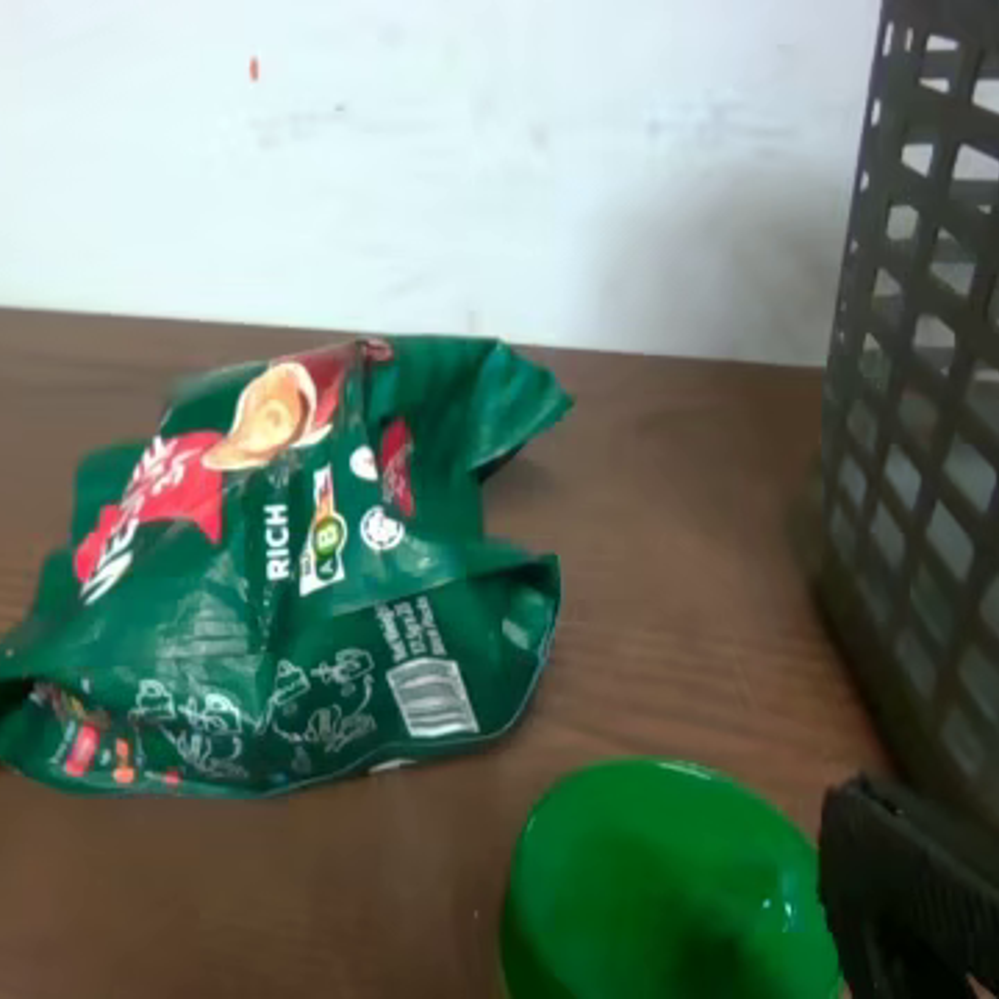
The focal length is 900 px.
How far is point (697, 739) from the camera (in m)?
0.322
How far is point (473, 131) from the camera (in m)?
0.548
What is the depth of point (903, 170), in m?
0.274
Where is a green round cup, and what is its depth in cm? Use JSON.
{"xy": [664, 903], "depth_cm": 18.1}
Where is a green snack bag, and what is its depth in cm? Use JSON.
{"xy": [281, 636], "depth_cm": 27.2}
